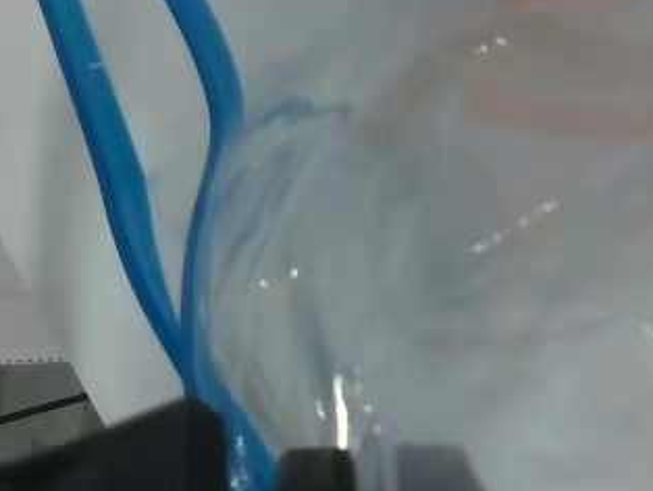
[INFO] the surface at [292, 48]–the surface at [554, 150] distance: 6.1 inches
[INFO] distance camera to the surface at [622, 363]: 12.4 inches
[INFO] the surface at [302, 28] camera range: 18.2 inches
